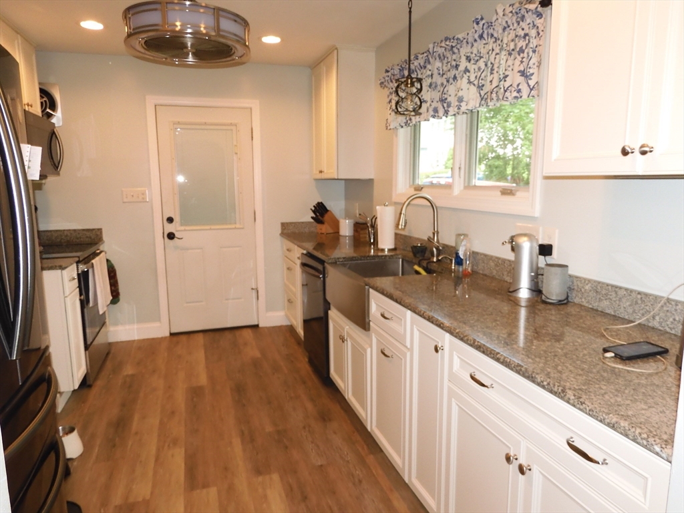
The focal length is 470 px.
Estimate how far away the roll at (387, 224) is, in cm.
342.1
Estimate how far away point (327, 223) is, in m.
4.48
